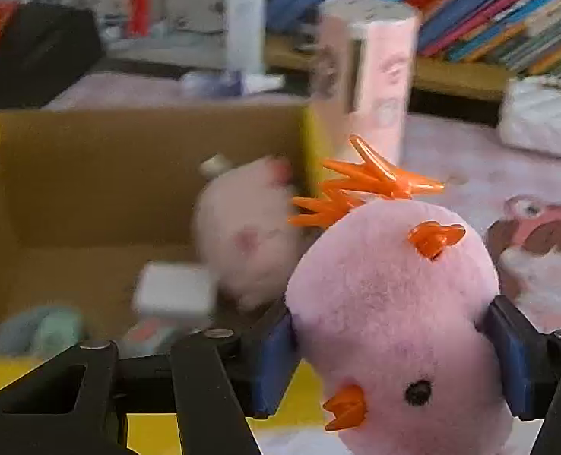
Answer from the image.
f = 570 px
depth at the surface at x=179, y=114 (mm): 379
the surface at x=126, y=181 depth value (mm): 404
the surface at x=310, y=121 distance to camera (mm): 373
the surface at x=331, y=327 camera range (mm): 124
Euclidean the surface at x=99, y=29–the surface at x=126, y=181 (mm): 440
